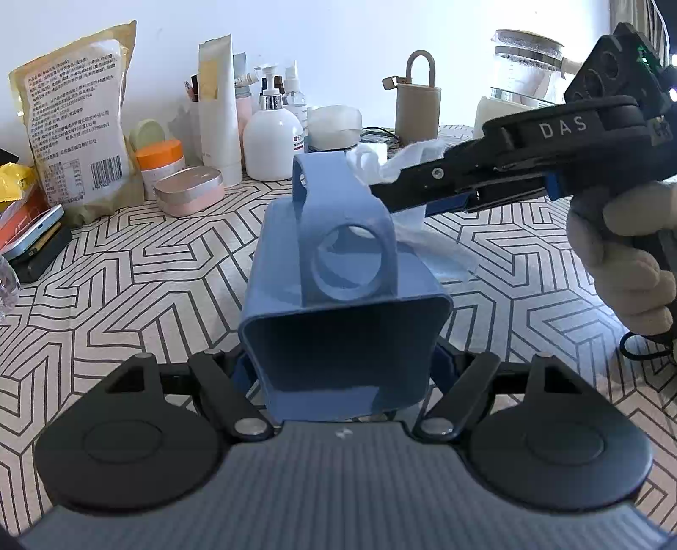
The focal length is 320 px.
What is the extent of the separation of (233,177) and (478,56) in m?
0.663

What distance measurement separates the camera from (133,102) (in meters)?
0.344

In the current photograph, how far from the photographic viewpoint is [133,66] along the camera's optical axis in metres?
0.316

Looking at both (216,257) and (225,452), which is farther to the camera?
(216,257)

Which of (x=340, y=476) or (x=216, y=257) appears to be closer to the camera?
(x=340, y=476)

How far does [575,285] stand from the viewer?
21.1 centimetres

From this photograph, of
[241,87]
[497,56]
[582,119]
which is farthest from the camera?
[497,56]

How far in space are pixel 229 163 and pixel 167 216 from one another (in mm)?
95

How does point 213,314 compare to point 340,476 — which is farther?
point 213,314

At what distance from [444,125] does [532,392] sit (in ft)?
2.457

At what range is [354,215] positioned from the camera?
0.280 feet

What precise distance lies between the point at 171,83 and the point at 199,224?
0.271 m

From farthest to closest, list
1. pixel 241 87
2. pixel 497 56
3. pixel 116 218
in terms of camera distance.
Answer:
1. pixel 497 56
2. pixel 241 87
3. pixel 116 218

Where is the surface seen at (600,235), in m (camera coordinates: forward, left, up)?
(0.120, -0.131, 0.015)

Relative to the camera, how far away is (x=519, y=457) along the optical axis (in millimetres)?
44

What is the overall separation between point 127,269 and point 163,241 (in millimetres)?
46

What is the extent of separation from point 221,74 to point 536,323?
366mm

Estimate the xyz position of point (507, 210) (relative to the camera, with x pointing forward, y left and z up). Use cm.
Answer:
(31.5, -18.4, 6.0)

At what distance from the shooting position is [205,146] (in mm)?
325

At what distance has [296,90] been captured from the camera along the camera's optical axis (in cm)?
37.7

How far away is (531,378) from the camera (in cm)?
7.1

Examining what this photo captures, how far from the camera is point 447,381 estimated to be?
4.09 inches

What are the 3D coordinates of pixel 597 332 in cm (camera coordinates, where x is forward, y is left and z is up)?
(16.8, -18.3, -4.8)
